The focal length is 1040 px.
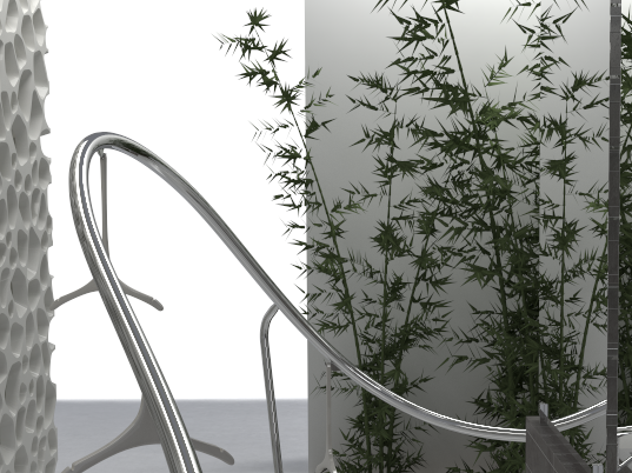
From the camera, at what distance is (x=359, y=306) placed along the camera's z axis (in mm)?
6888

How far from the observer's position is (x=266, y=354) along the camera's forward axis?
479 cm

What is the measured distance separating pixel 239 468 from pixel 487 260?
2.21 metres

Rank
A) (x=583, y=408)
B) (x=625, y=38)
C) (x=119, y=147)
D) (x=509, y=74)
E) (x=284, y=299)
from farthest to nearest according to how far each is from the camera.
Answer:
(x=509, y=74) > (x=625, y=38) > (x=284, y=299) > (x=119, y=147) > (x=583, y=408)

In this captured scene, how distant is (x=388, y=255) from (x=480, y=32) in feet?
5.16

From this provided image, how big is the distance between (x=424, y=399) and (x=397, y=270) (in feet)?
2.89

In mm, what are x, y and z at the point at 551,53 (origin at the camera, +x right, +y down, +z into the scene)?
(820, -637, 3625)

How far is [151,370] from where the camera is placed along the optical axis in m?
2.35

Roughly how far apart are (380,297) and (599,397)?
13.2 ft

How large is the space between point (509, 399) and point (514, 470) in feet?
2.04

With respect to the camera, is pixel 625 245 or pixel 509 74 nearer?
pixel 625 245

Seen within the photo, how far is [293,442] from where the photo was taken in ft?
25.9

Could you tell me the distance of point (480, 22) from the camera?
679 centimetres

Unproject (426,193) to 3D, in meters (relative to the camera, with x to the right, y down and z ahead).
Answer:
(0.65, -0.25, 6.06)

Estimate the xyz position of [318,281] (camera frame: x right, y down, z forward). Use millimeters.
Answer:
(17, 300, 6895)

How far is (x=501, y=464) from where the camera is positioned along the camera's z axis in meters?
5.98

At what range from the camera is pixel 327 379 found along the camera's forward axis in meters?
4.77

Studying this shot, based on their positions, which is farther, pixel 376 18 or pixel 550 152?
pixel 376 18

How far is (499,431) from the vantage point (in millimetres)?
4658

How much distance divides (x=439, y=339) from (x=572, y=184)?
12.2 feet

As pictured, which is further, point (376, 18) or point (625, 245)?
point (376, 18)

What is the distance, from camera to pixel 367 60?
22.4 feet

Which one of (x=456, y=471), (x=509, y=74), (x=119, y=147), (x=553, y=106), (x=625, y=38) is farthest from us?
(x=509, y=74)
